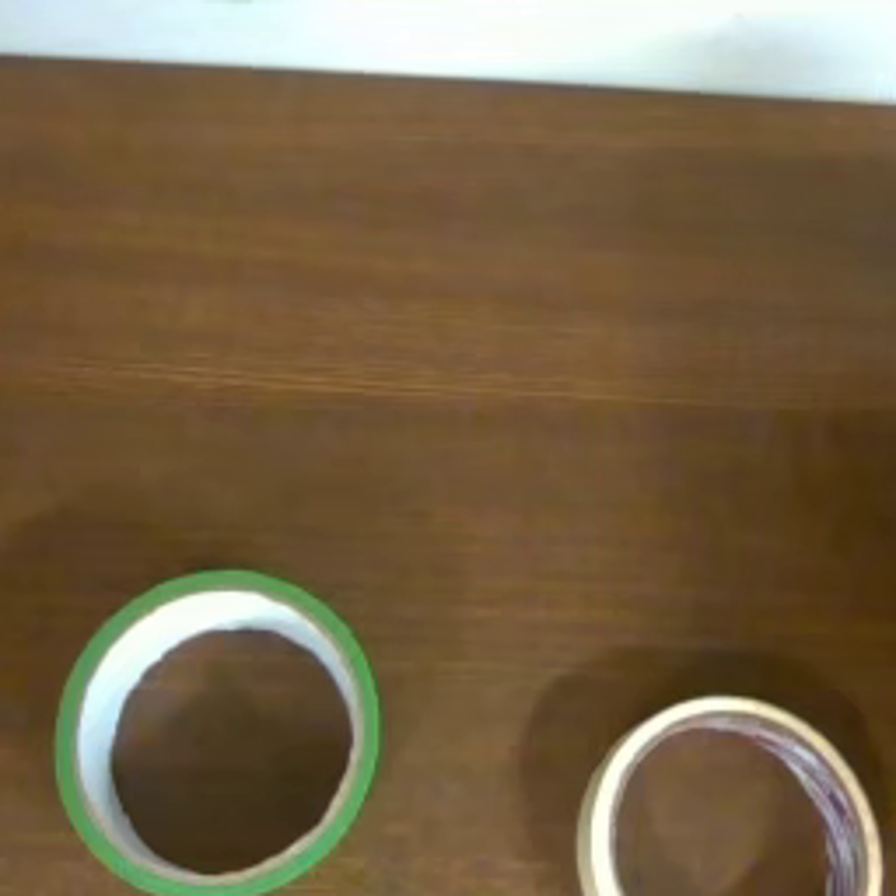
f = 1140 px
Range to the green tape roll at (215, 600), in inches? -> 13.2 inches from the camera.
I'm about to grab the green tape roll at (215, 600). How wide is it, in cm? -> Somewhere near 8.8 centimeters.
